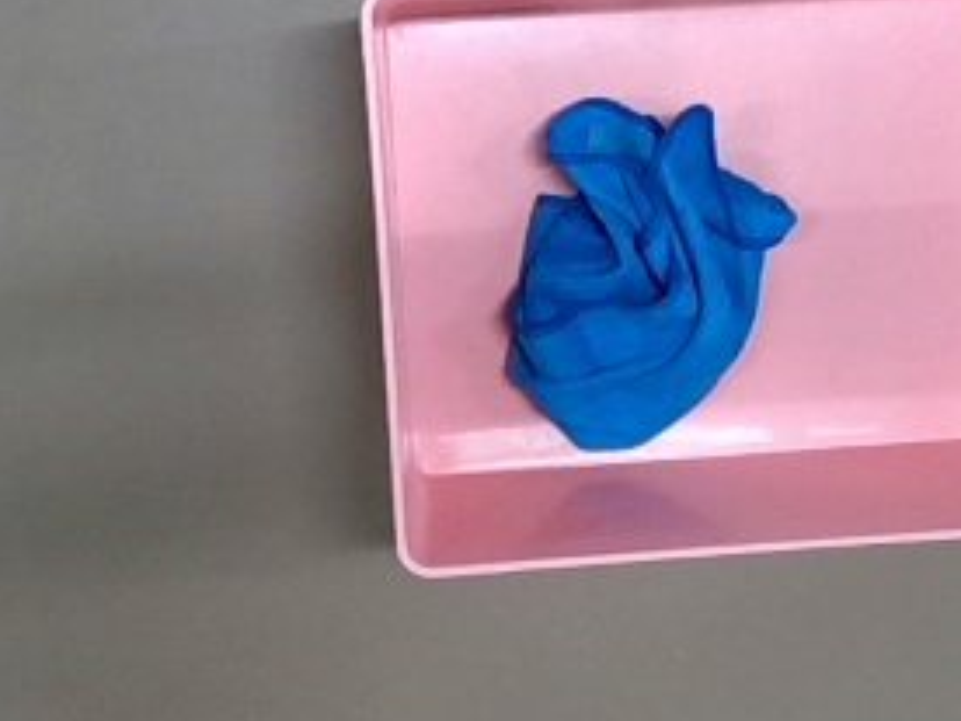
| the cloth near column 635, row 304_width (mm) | 107 |
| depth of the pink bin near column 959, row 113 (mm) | 618 |
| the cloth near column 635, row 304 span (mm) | 158 |
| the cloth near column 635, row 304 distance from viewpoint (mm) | 606 |
